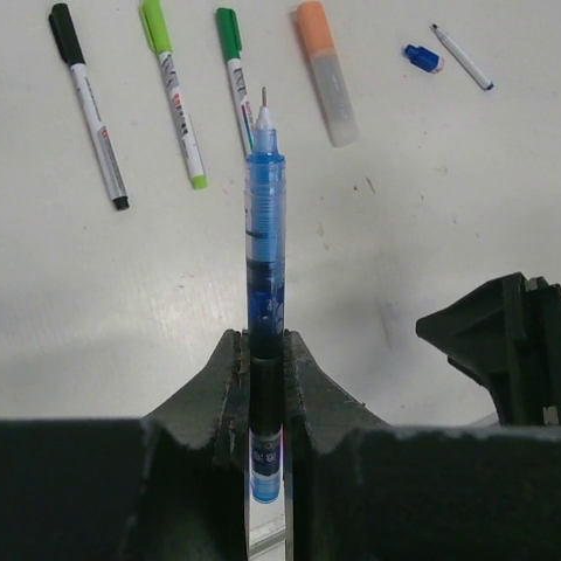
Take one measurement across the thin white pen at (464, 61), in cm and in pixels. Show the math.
Real size ≈ 8.8 cm
Edge pixels: (431, 25), (490, 89)
Size in the image = sqrt((490 - 431)^2 + (89 - 25)^2) = 87 px
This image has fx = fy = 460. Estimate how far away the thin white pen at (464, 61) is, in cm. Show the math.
Distance = focal length * real size / size in the image = 460 * 8.8 / 87 = 46.5 cm
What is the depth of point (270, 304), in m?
0.116
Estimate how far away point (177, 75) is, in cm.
33.7
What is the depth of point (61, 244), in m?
0.296
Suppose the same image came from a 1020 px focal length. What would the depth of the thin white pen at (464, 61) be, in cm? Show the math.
Distance = focal length * real size / size in the image = 1020 * 8.8 / 87 = 103.2 cm
